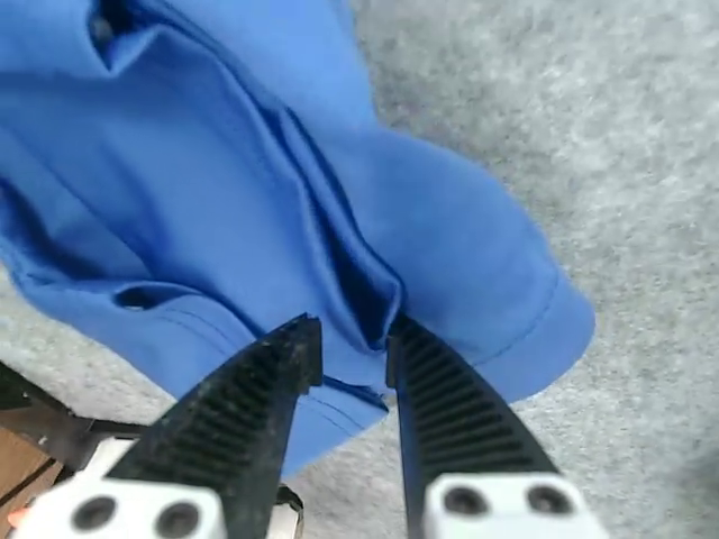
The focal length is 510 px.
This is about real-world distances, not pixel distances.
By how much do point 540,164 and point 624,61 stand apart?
0.028 m

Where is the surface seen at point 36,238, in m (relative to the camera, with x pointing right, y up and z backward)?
(-0.098, 0.008, -0.158)

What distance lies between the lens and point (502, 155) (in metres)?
0.127

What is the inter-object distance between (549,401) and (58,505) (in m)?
0.155

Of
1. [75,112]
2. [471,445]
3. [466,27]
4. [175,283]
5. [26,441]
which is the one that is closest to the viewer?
[471,445]

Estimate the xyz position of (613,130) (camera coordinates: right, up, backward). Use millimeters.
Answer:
(61, 31, -120)

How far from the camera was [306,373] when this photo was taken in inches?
4.96

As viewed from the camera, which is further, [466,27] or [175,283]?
[175,283]

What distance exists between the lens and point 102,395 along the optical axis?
0.684ft

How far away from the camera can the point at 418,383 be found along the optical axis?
106 millimetres

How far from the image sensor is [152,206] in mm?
149

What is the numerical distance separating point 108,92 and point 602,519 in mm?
247

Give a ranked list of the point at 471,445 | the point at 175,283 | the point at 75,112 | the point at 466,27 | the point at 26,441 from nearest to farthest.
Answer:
1. the point at 471,445
2. the point at 466,27
3. the point at 75,112
4. the point at 175,283
5. the point at 26,441

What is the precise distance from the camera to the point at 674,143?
0.121m

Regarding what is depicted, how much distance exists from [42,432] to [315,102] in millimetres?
207

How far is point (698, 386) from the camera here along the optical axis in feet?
0.550

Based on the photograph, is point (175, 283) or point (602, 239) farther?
point (175, 283)

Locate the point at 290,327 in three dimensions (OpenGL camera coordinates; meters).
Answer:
(-0.016, -0.016, -0.129)

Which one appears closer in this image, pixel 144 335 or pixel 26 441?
pixel 144 335

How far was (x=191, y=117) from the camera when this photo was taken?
12.6 centimetres

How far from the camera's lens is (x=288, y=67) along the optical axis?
4.41 inches

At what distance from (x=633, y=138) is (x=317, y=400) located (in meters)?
0.127

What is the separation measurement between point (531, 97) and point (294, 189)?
60 mm
